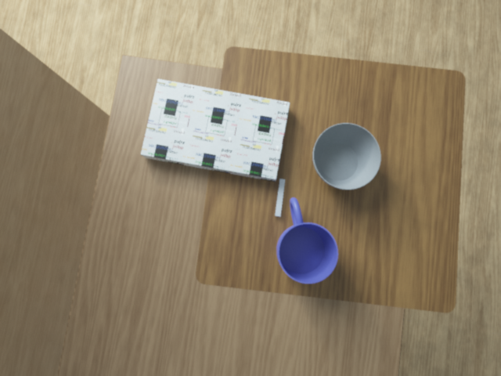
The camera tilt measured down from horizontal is 83°.
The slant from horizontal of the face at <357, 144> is 59°.
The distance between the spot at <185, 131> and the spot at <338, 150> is 25.0 centimeters.
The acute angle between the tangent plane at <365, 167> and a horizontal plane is 62°.
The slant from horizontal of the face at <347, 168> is 0°.
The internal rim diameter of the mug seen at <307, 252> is 8.1 centimeters.
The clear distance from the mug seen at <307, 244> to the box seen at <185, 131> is 3.9 centimeters.
